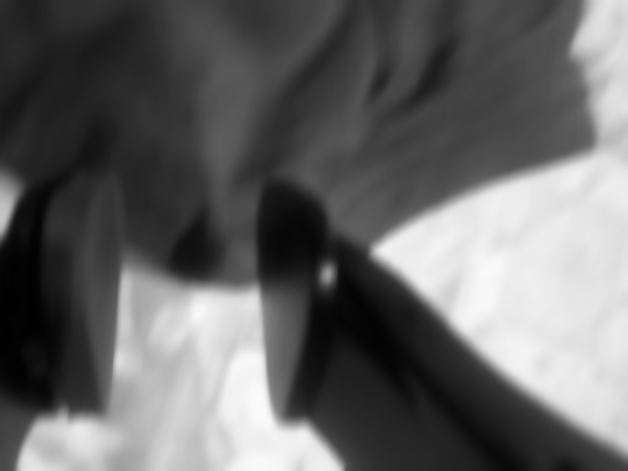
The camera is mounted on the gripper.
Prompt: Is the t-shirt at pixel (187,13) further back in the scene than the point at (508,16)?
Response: no

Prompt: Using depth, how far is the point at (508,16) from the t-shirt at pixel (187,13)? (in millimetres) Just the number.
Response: 116

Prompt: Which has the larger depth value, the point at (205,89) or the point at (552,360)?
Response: point at (552,360)

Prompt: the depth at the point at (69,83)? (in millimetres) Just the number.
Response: 133

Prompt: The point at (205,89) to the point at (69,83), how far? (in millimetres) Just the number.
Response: 36

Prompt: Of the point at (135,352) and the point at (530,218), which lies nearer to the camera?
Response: point at (135,352)

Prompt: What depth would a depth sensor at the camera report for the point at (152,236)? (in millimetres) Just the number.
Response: 146

